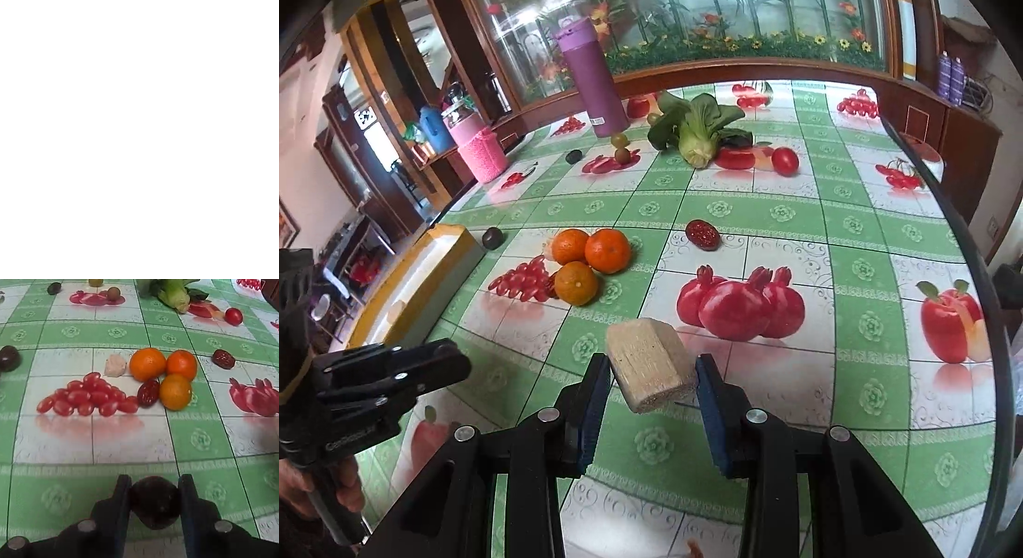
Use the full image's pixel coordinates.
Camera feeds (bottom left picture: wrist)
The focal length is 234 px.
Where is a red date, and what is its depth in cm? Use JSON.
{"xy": [149, 393], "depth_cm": 20.9}
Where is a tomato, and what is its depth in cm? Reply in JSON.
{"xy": [233, 316], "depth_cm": 34.8}
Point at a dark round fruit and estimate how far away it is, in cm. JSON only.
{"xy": [155, 507], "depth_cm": 10.4}
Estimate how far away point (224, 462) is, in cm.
20.0
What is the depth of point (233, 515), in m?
0.17
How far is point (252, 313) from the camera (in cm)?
42.2
